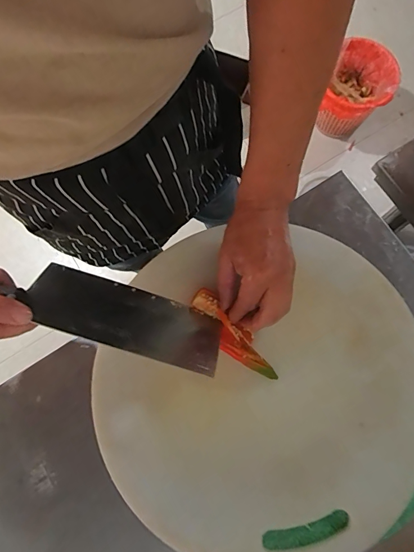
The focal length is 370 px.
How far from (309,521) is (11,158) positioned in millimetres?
456

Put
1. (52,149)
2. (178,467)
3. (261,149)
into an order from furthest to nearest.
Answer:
(178,467) > (261,149) > (52,149)

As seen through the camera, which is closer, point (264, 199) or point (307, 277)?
point (264, 199)

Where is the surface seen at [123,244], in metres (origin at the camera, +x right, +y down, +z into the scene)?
(-0.127, -0.047, 0.567)

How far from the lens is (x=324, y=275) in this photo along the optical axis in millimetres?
442

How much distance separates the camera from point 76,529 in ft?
1.308

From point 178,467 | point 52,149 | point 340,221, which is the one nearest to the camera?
point 52,149

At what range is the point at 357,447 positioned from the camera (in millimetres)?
405

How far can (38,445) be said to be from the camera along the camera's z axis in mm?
421

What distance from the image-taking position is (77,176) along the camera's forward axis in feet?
1.176

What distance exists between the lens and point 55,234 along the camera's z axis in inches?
19.05

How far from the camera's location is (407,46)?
1.551 metres

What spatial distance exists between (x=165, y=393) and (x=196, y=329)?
89mm

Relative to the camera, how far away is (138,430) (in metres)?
0.413

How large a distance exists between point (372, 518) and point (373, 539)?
0.018 metres

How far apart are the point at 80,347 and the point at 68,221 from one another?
0.501ft

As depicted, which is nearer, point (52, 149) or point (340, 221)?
point (52, 149)

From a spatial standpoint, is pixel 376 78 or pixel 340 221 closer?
pixel 340 221

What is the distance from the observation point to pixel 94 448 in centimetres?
42.0

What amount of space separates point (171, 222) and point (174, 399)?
0.844 ft

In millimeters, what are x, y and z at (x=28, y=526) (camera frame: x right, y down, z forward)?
(-191, 269, 401)

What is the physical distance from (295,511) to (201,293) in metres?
0.254

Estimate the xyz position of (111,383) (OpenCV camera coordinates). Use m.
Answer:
(-0.109, 0.123, 0.428)
